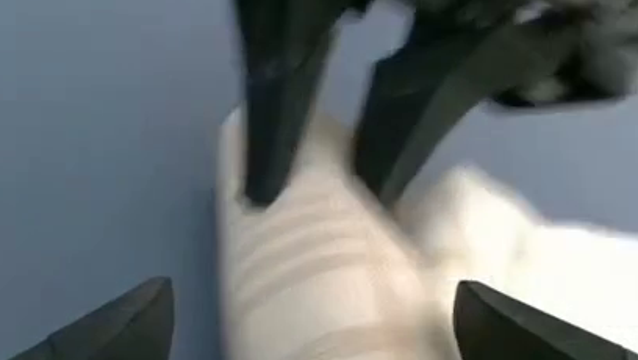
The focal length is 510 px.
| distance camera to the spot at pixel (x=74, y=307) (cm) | 13.2 |
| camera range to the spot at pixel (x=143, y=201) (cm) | 16.8 |
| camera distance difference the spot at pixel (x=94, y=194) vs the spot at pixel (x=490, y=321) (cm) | 6.8 |
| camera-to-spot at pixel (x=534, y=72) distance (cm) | 19.6 |
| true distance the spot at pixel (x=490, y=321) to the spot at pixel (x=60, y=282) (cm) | 11.2 |
